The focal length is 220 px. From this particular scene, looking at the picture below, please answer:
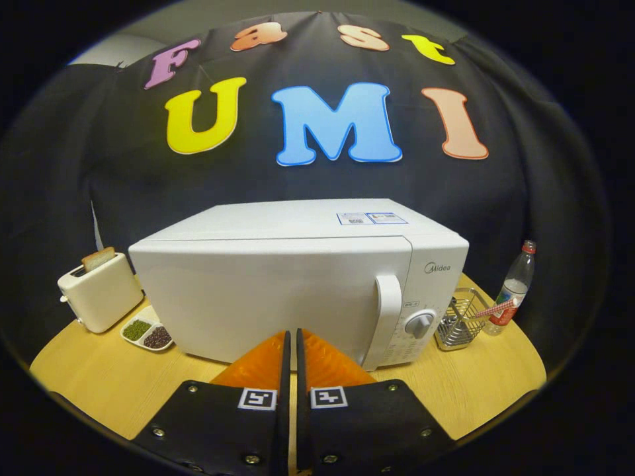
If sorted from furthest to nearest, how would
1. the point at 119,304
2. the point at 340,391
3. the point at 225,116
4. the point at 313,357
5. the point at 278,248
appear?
the point at 225,116 > the point at 119,304 > the point at 278,248 > the point at 313,357 > the point at 340,391

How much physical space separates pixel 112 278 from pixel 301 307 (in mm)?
494

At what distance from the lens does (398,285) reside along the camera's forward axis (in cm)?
18.3

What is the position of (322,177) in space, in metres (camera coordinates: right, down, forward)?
(0.016, -0.191, 0.575)

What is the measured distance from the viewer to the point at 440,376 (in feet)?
0.724

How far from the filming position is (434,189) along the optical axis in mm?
533

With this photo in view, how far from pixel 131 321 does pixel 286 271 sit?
476 mm

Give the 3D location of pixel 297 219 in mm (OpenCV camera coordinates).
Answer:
(-25, -27, 269)

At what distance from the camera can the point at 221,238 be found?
0.665 ft

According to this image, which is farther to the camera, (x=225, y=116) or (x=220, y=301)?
(x=225, y=116)

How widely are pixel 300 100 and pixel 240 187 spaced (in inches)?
13.88

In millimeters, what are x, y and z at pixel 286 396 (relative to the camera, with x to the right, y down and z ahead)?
(-11, 77, 67)

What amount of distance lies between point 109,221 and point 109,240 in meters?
0.094

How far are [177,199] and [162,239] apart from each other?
48.7 cm

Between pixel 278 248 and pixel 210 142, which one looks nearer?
pixel 278 248

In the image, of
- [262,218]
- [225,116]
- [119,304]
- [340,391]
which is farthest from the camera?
[225,116]

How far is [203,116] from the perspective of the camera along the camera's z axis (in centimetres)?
51.8

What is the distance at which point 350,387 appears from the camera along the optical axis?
0.069 meters

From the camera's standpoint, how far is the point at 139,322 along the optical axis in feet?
1.114

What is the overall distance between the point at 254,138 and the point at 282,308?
556 millimetres

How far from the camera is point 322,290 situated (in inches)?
7.72

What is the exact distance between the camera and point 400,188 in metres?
0.557
